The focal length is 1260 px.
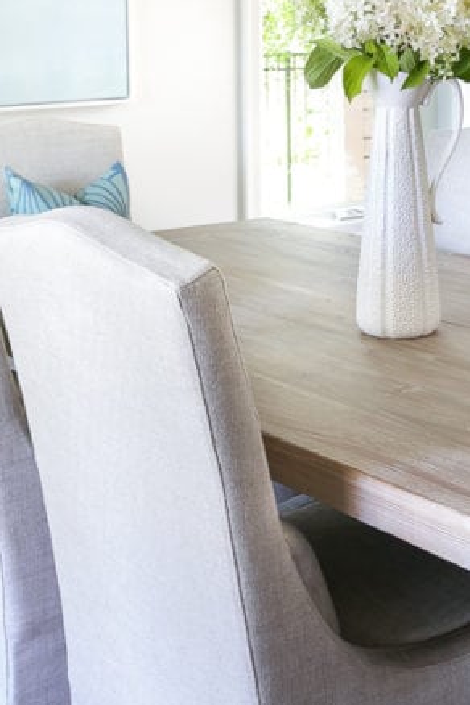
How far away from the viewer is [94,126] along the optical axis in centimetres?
348

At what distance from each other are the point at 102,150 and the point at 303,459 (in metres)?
2.13

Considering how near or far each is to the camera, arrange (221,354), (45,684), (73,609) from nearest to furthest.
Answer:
(221,354) < (73,609) < (45,684)

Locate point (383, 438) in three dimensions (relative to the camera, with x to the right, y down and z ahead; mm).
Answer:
(181, 104, 1542)

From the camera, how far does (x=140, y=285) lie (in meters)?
1.23

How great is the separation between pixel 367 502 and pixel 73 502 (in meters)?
0.37

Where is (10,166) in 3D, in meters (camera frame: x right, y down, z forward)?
(-0.58, -0.48, 3.30)

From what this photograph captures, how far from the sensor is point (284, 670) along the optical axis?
134 centimetres

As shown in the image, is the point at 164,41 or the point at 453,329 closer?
the point at 453,329

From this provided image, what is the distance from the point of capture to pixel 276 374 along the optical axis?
1.84 metres

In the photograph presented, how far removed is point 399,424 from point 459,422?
8 centimetres

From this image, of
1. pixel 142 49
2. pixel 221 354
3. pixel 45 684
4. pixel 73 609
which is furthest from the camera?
pixel 142 49

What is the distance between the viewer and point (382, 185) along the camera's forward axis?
195 cm

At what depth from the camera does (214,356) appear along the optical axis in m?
1.22

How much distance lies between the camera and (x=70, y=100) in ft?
13.2

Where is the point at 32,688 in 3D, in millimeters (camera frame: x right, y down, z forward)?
(-298, 496, 1977)

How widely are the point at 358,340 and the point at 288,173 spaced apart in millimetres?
2753

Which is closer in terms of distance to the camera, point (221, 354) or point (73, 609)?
point (221, 354)

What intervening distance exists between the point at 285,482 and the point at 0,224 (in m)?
0.46

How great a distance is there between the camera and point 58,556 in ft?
5.50

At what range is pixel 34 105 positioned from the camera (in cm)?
395

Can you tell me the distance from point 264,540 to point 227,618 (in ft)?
0.31
